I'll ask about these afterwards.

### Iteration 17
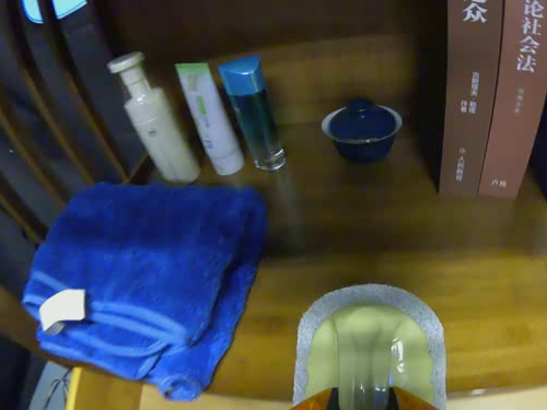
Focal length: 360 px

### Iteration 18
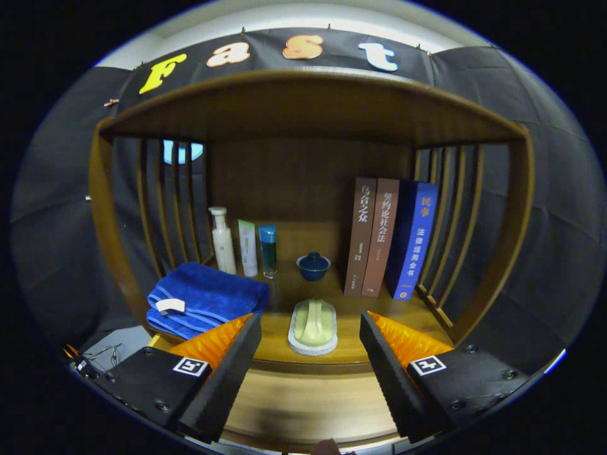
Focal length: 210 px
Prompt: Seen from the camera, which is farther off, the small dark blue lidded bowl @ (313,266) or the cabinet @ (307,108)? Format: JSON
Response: {"answer": "small dark blue lidded bowl"}

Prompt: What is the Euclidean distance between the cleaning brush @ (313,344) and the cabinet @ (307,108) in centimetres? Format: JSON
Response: {"answer_cm": 36.6}

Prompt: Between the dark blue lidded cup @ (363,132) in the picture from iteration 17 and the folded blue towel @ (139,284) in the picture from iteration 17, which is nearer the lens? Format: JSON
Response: {"answer": "folded blue towel"}

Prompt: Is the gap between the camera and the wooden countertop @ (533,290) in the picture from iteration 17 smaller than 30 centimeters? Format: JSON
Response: {"answer": true}

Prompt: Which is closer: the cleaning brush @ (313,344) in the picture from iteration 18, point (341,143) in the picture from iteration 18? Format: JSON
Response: {"answer": "cleaning brush @ (313,344) in the picture from iteration 18"}

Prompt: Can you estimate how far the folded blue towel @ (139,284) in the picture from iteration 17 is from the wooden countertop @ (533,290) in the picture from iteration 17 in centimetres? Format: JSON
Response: {"answer_cm": 28.1}

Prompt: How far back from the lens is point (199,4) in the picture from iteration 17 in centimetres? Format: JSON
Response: {"answer_cm": 33.6}

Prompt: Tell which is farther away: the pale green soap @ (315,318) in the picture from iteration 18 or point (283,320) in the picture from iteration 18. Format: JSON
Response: {"answer": "point (283,320) in the picture from iteration 18"}

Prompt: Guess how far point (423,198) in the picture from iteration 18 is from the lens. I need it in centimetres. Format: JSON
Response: {"answer_cm": 30.7}

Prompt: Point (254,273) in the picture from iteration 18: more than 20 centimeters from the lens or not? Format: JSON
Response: {"answer": true}

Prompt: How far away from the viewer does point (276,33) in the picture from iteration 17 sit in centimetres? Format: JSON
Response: {"answer_cm": 35.5}

